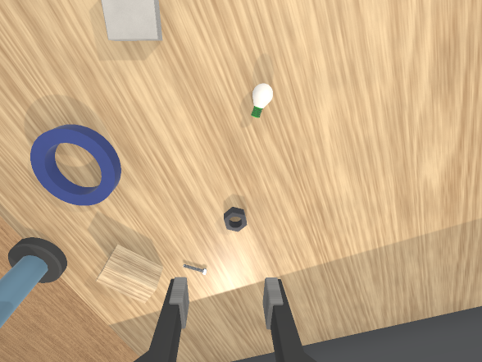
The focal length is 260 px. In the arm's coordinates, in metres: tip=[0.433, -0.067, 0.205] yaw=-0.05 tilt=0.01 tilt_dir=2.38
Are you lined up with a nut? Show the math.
Nut: at (234, 224)
Where the gripper would land: (227, 143)
Error right in the image ≈ 0.012 m
Error up in the image ≈ -0.128 m
Image right, in the arm's axes = (cos(yaw), sin(yaw)) = (cos(-0.05), sin(-0.05)) = (0.999, -0.050)
Image up, in the arm's axes = (-sin(yaw), cos(yaw)) = (0.050, 0.999)
Move = error right * image right + error up * image up = 0.012 * (0.999, -0.050) + (-0.128) * (0.050, 0.999) = (0.006, -0.128) m
Goal = tip + move = (0.433, -0.067) + (0.006, -0.128) = (0.439, -0.195) m
Length of the move = sqrt(0.006^2 + (-0.128)^2) = 0.128 m
Lined up (within 0.02 m)? 0.128 >= 0.02, so no
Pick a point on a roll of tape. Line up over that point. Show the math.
Roll of tape: at (56, 177)
Where the gripper would land: (227, 143)
Error right in the image ≈ -0.244 m
Error up in the image ≈ -0.045 m
Image right, in the arm's axes = (cos(yaw), sin(yaw)) = (cos(-0.05), sin(-0.05)) = (0.999, -0.050)
Image up, in the arm's axes = (-sin(yaw), cos(yaw)) = (0.050, 0.999)
Move = error right * image right + error up * image up = -0.244 * (0.999, -0.050) + (-0.045) * (0.050, 0.999) = (-0.246, -0.033) m
Goal = tip + move = (0.433, -0.067) + (-0.246, -0.033) = (0.187, -0.100) m
Length of the move = sqrt((-0.246)^2 + (-0.033)^2) = 0.248 m
Lined up to begin with (within 0.02 m)? 0.248 >= 0.02, so no
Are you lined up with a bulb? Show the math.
Bulb: at (261, 98)
Where the gripper would land: (227, 143)
Error right in the image ≈ 0.040 m
Error up in the image ≈ 0.061 m
Image right, in the arm's axes = (cos(yaw), sin(yaw)) = (cos(-0.05), sin(-0.05)) = (0.999, -0.050)
Image up, in the arm's axes = (-sin(yaw), cos(yaw)) = (0.050, 0.999)
Move = error right * image right + error up * image up = 0.040 * (0.999, -0.050) + 0.061 * (0.050, 0.999) = (0.043, 0.059) m
Goal = tip + move = (0.433, -0.067) + (0.043, 0.059) = (0.476, -0.008) m
Length of the move = sqrt(0.043^2 + 0.059^2) = 0.073 m
Lined up (within 0.02 m)? 0.073 >= 0.02, so no
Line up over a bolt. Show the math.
Bolt: at (196, 268)
Where the gripper would land: (227, 143)
Error right in the image ≈ -0.054 m
Error up in the image ≈ -0.224 m
Image right, in the arm's axes = (cos(yaw), sin(yaw)) = (cos(-0.05), sin(-0.05)) = (0.999, -0.050)
Image up, in the arm's axes = (-sin(yaw), cos(yaw)) = (0.050, 0.999)
Move = error right * image right + error up * image up = -0.054 * (0.999, -0.050) + (-0.224) * (0.050, 0.999) = (-0.065, -0.221) m
Goal = tip + move = (0.433, -0.067) + (-0.065, -0.221) = (0.368, -0.288) m
Length of the move = sqrt((-0.065)^2 + (-0.221)^2) = 0.230 m
Lined up to begin with (within 0.02 m)? 0.230 >= 0.02, so no
